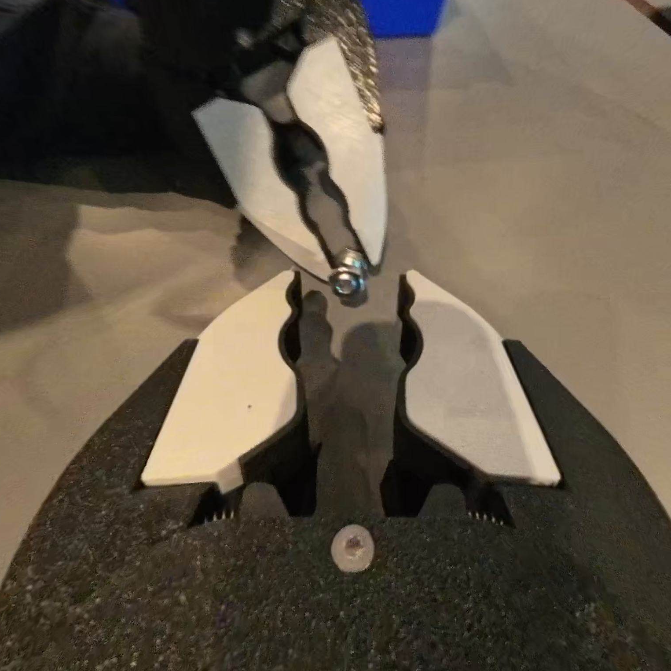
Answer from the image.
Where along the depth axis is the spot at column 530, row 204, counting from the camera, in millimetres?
~206 millimetres
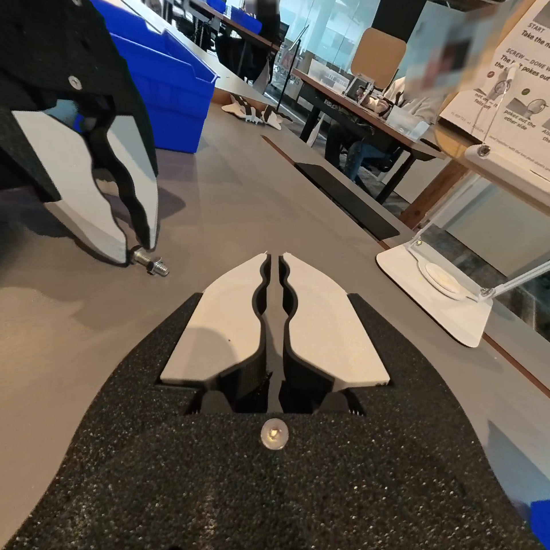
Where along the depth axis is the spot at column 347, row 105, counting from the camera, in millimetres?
~1549 millimetres
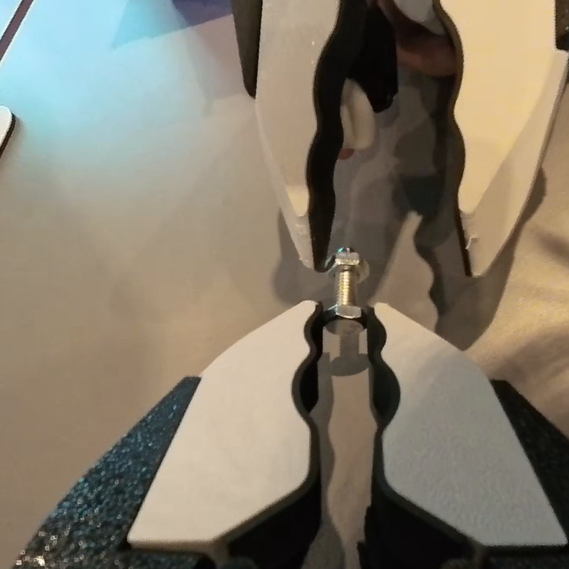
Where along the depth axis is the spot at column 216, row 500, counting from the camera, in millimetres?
~67 millimetres
